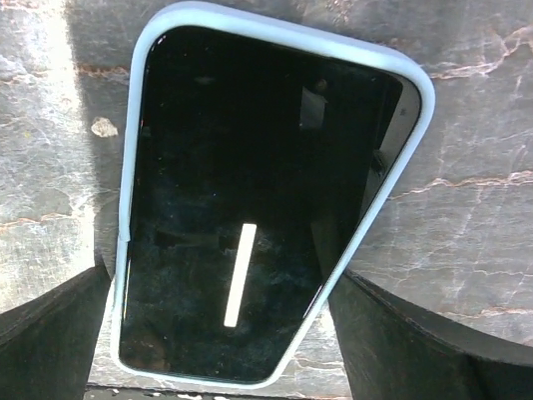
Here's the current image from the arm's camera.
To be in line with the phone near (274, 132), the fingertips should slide 0.7 inches right.
